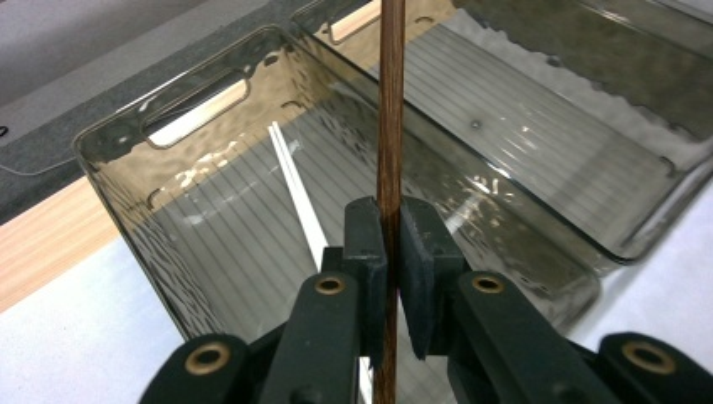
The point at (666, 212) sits 25.1 centimetres from the camera.
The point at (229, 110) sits 28.6 centimetres from the camera.
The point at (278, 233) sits 26.1 centimetres from the camera.
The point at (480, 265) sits 23.6 centimetres from the camera.
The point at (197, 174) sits 29.1 centimetres from the camera.
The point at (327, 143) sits 29.7 centimetres from the camera.
